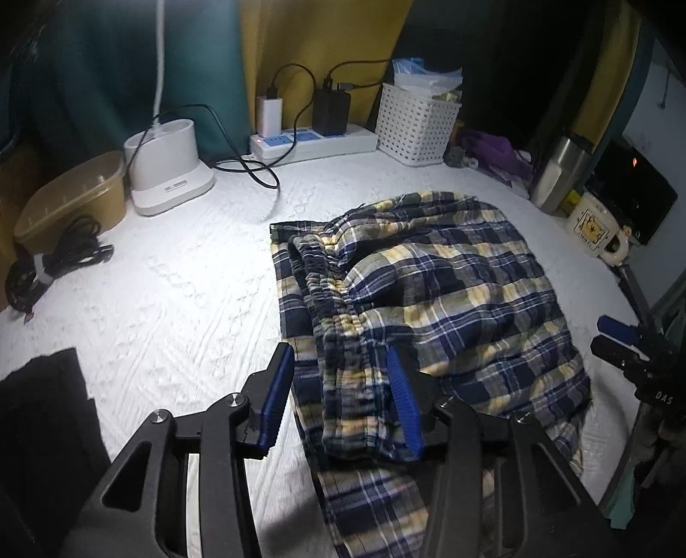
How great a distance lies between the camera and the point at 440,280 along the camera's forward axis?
0.507 feet

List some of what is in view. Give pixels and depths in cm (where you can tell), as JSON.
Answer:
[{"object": "white slotted basket", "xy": [416, 125], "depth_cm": 31.1}, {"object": "coiled black cable", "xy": [51, 266]}, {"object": "white textured cloth", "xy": [171, 300], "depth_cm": 16.7}, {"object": "tan lidded tub", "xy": [72, 198]}]

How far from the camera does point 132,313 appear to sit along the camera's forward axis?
15.2cm

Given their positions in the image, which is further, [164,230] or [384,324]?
[164,230]

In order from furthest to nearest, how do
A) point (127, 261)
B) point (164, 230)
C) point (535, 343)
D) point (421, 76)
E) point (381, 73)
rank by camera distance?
point (381, 73)
point (421, 76)
point (164, 230)
point (127, 261)
point (535, 343)

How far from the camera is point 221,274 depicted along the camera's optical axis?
0.190 meters

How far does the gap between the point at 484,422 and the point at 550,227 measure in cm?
42.7

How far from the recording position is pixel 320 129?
32.5 cm

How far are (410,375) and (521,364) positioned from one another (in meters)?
0.115

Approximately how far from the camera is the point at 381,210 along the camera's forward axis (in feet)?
0.604

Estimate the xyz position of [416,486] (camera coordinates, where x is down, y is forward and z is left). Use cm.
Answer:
(11.1, 10.7, -4.1)

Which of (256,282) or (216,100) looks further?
(216,100)

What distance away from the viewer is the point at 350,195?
28.3 cm

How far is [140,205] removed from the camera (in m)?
0.213

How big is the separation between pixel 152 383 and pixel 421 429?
15.8 cm

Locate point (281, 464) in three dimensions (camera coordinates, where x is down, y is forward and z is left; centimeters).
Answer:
(9.9, 11.6, 3.2)

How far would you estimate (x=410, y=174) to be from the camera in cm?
34.1
